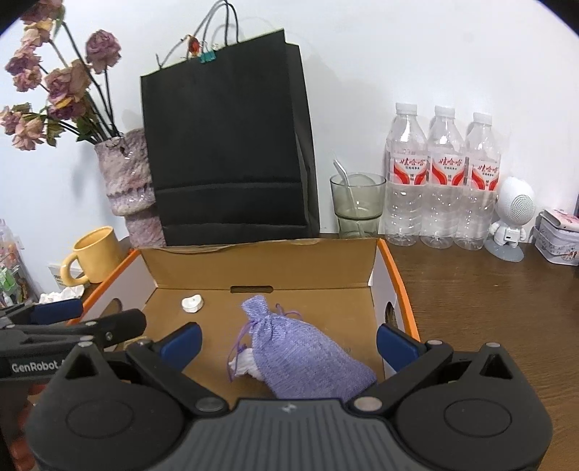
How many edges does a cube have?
Twelve edges

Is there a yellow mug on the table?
Yes, there is.

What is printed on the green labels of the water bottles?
The labels are red and white, not green.

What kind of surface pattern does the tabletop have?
It has a dark brown wood-grain pattern.

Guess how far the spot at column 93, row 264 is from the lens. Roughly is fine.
39 cm

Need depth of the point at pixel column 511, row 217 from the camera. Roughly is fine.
32 cm

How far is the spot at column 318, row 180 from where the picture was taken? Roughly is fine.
44 cm

